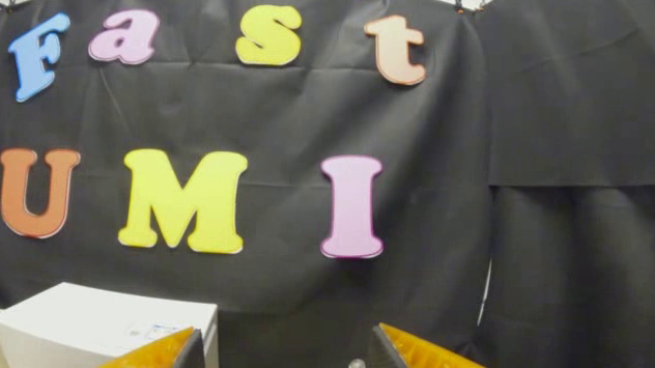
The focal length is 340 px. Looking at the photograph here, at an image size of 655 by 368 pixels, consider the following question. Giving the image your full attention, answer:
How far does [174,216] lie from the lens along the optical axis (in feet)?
2.75

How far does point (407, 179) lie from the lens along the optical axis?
94.6 cm

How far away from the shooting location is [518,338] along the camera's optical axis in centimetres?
69.6

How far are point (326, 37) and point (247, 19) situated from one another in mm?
261

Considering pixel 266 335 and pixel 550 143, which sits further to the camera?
pixel 266 335

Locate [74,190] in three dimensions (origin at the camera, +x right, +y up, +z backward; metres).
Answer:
(-0.724, -0.009, -0.751)

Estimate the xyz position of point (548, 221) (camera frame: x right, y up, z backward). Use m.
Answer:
(0.565, -0.093, -0.697)

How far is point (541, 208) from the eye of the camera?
2.391 ft

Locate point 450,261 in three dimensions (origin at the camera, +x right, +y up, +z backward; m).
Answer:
(0.381, -0.259, -0.937)

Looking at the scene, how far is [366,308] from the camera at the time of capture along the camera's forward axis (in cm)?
91.0

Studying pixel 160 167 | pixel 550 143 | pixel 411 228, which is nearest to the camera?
pixel 550 143

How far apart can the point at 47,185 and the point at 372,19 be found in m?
1.21

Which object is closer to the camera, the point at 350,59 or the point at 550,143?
the point at 550,143

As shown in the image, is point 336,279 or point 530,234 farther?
point 336,279

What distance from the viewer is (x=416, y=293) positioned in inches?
36.86

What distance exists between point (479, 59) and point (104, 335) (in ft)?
4.36

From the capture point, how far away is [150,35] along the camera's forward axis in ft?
2.69

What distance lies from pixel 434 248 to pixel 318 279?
365 millimetres

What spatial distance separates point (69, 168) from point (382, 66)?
1013 mm

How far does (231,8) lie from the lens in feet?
2.96

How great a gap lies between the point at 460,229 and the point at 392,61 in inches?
24.35

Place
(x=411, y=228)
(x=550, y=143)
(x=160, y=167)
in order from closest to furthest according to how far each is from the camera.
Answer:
(x=550, y=143)
(x=160, y=167)
(x=411, y=228)

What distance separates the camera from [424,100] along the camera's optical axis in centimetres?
96.0
